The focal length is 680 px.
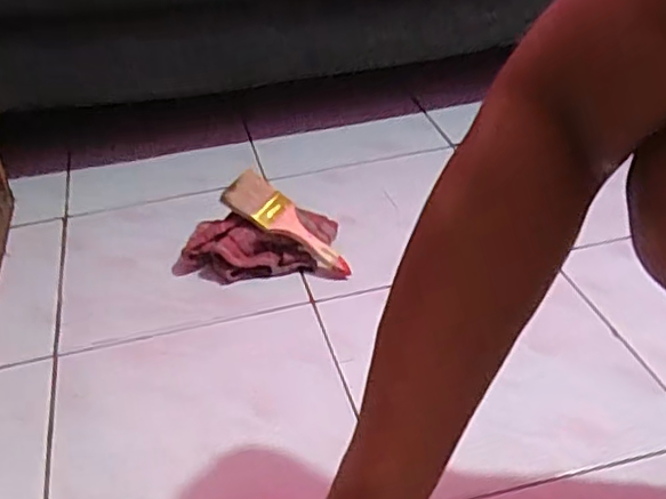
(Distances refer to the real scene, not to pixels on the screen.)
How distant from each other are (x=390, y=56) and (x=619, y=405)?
2.066 ft

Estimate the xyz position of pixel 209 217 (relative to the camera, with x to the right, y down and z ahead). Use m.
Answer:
(-0.171, -0.044, 0.938)

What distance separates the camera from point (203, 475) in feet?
2.003

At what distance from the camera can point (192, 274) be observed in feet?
2.808

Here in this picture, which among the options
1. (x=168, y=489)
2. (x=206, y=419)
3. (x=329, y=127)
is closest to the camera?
(x=168, y=489)

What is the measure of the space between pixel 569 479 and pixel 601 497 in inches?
1.14

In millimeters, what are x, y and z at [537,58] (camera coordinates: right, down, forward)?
(93, -86, 323)

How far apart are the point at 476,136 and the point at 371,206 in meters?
0.658

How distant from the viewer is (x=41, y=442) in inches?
26.53

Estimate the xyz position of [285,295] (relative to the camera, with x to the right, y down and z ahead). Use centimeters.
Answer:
(-5.9, 5.7, 83.1)

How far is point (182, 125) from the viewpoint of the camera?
1134 mm

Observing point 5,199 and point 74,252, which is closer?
point 74,252

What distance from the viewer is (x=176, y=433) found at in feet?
2.144

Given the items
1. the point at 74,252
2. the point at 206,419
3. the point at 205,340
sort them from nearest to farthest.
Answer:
the point at 206,419 → the point at 205,340 → the point at 74,252

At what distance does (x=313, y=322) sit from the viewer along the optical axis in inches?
30.73

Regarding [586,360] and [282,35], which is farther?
[282,35]

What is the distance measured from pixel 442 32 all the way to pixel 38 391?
2.530 feet

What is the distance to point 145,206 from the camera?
103.2 centimetres

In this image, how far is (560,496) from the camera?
1.918ft

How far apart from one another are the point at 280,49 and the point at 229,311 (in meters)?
0.391

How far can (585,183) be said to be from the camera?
356 mm

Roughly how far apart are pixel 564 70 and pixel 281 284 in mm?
564

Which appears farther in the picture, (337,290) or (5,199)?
(5,199)
